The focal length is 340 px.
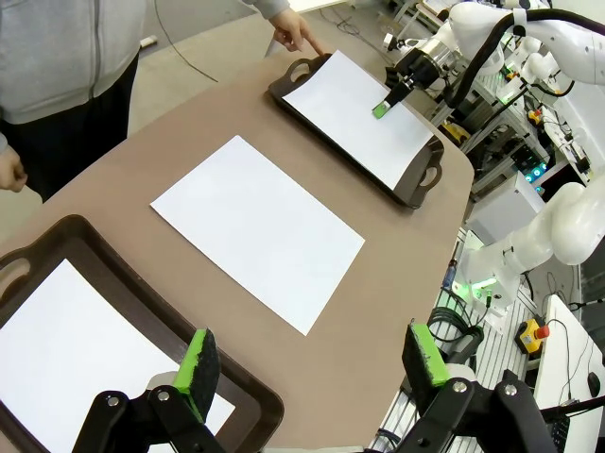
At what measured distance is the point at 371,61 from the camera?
285.3cm

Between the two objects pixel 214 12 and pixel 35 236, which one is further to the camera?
pixel 214 12

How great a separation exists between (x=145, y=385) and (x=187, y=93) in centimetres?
177.0

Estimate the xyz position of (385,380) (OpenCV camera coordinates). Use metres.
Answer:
(0.135, 0.240, 0.491)

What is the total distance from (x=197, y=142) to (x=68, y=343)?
37.4 centimetres

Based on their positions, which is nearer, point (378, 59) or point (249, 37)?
point (249, 37)

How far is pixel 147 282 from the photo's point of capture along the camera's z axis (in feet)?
1.379

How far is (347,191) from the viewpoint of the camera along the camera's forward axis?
0.636m

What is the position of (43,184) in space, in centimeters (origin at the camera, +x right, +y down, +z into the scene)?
(-59.5, -10.2, 63.1)

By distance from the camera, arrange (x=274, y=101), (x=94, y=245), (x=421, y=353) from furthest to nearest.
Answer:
(x=274, y=101)
(x=94, y=245)
(x=421, y=353)

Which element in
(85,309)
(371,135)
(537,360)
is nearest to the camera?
(85,309)

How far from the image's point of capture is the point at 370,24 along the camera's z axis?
3.314 meters

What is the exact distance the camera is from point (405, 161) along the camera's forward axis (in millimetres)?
742

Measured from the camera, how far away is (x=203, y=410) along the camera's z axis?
4.00 inches

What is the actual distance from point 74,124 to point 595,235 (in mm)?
1096

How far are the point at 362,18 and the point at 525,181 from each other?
259.2 cm

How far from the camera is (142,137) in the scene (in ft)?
1.681

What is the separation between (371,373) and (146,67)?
2005 millimetres

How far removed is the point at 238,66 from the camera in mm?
2050

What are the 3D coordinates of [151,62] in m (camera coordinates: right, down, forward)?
(-0.898, -1.008, 1.777)

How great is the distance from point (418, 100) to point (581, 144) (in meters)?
1.520

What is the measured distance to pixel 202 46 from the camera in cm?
201.4
